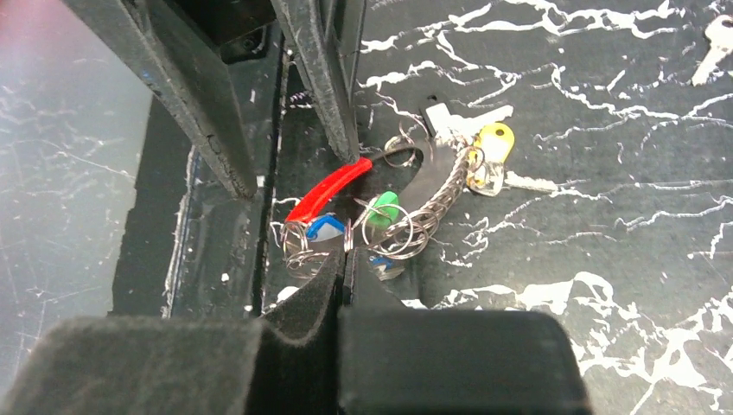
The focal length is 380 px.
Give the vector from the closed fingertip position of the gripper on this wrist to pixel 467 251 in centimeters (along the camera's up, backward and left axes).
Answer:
(-0.7, -8.5, -7.0)

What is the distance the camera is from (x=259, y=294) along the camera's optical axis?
0.261 meters

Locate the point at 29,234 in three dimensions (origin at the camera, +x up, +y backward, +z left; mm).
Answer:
(-20, -323, 294)

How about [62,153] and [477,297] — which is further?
[62,153]

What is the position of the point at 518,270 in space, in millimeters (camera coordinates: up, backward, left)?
(-35, -224, -91)

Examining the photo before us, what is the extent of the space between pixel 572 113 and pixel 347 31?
0.174 metres

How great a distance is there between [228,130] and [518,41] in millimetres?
228

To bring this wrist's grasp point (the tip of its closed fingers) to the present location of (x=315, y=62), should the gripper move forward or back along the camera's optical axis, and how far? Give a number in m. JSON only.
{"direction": "back", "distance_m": 0.038}

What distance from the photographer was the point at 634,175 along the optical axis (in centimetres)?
22.5

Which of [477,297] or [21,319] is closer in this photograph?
[477,297]

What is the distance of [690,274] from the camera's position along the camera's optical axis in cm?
20.4

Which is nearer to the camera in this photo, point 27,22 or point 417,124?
point 417,124

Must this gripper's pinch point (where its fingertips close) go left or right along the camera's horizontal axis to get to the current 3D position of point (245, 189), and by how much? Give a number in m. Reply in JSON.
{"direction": "left", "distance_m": 0.035}

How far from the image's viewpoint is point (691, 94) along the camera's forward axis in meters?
0.231

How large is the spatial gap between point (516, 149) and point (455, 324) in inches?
9.33

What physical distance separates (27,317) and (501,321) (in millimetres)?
395

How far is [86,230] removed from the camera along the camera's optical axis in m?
0.308

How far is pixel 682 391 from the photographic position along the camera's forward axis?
190mm

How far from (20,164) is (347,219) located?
33.2 centimetres

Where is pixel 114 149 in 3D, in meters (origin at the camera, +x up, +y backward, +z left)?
(0.055, -0.328, 0.223)

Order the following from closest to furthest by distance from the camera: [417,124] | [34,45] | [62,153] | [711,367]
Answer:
1. [711,367]
2. [417,124]
3. [62,153]
4. [34,45]

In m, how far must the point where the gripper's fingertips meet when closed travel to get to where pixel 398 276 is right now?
0.096

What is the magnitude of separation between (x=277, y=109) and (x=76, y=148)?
7.84 inches

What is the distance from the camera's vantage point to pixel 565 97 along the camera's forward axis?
0.249 m

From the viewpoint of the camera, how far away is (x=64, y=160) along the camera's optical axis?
0.339 m

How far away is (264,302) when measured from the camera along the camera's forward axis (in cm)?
25.6

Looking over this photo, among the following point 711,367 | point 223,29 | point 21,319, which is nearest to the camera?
point 223,29
